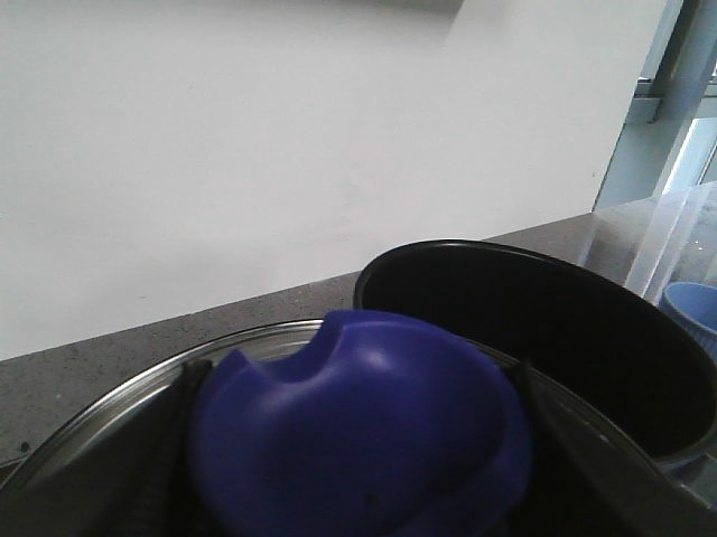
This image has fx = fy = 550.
(1) Which is the more distant of the point at column 402, row 303 and the point at column 114, row 460?
Solution: The point at column 402, row 303
(2) distance from the point at column 374, row 210 to the point at column 157, row 153, in cm?
Solution: About 22.6 centimeters
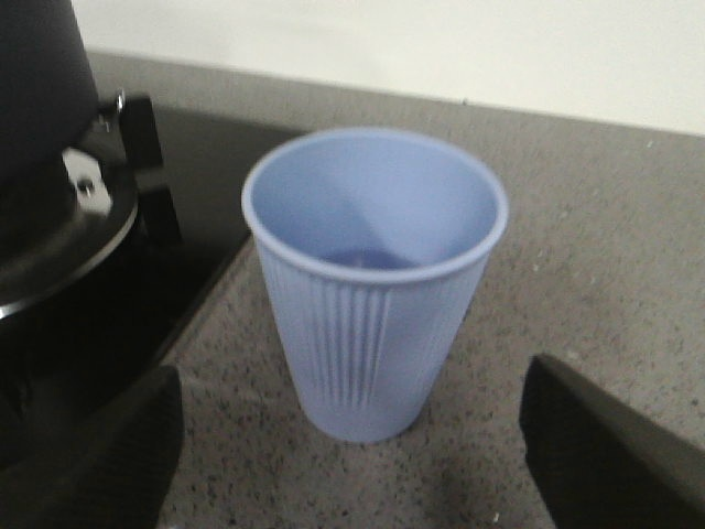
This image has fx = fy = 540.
(3) Which is the more distant of the point at column 575, row 357 and the point at column 636, row 488?
Solution: The point at column 575, row 357
(4) distance from the point at column 575, row 357 to the point at column 480, row 435, in cm?
Solution: About 6.7 centimeters
